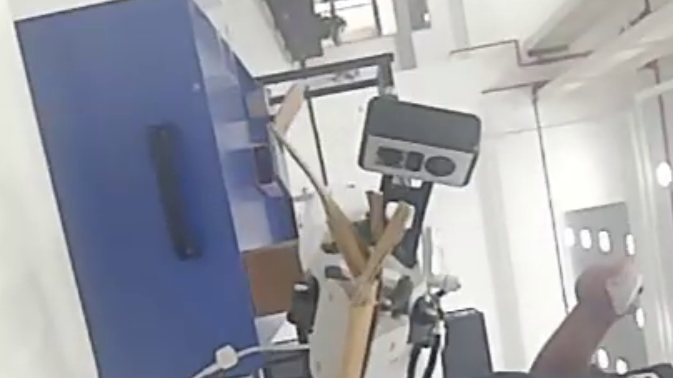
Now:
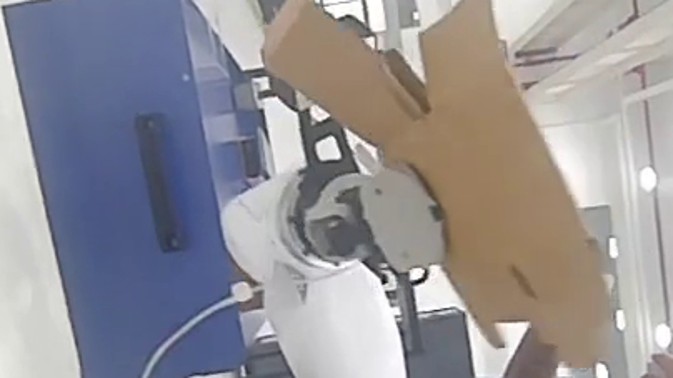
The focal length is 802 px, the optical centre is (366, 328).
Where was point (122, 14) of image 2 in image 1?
[132, 25]
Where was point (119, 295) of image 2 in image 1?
[134, 305]
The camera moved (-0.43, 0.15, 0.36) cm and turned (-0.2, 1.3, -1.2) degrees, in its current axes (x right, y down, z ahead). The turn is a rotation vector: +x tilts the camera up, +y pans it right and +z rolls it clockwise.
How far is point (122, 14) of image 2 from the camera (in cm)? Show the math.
Same point in image 1: (132, 25)
Lens distortion: small
Corrected for the turn = (132, 25) rotated by (0.2, -1.3, 1.2) degrees = (118, 15)
Parallax in x = 118 - 122 = -4 px, too small to triangulate
Estimated depth ≈ 78.7 cm
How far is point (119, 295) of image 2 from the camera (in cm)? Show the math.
Same point in image 1: (134, 305)
Lens distortion: small
Corrected for the turn = (134, 305) rotated by (0.2, -1.3, 1.2) degrees = (115, 297)
Parallax in x = 115 - 119 = -4 px, too small to triangulate
Estimated depth ≈ 80.0 cm
